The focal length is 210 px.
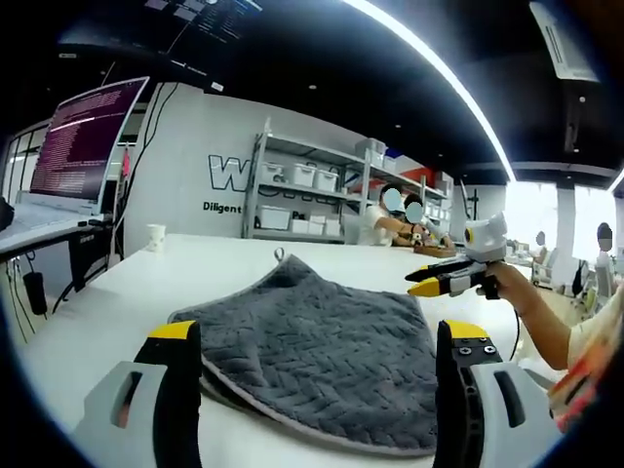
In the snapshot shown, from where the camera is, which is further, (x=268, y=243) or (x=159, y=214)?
(x=159, y=214)

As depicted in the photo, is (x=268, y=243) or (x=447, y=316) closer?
(x=447, y=316)

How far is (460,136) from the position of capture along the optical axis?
9.259 feet

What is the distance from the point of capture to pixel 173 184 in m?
2.103

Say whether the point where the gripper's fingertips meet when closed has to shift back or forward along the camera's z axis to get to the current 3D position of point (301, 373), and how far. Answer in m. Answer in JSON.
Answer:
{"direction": "forward", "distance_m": 0.042}

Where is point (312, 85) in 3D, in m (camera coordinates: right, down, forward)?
(-0.045, -1.951, 2.208)

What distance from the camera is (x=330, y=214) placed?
10.990 feet

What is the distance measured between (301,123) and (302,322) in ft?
10.672

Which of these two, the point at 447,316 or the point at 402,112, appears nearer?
the point at 447,316

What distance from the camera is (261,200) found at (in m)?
2.777

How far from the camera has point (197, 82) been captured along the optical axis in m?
0.293

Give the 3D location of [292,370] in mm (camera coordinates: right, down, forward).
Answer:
(-23, 135, 171)

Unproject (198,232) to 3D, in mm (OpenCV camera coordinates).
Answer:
(-1536, -16, 2391)

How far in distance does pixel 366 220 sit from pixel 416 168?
12.244ft

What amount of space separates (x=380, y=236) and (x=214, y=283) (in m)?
1.571

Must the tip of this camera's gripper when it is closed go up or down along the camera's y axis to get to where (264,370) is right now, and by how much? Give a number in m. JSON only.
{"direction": "down", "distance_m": 0.082}

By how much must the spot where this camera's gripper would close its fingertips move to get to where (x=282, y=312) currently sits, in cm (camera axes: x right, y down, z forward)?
(-4.7, 6.6, 16.4)

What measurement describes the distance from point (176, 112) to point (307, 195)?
2327mm

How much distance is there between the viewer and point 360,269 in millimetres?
701

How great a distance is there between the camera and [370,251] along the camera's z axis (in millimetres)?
1230

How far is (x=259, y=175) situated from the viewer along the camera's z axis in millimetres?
2099

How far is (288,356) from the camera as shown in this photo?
0.194m

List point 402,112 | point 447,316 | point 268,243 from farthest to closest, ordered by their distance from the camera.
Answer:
point 402,112 > point 268,243 > point 447,316

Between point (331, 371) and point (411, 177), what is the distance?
16.566ft

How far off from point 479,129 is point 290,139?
326.3 cm

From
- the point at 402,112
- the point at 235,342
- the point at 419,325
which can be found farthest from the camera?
the point at 402,112

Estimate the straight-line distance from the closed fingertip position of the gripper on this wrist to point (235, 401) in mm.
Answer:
107
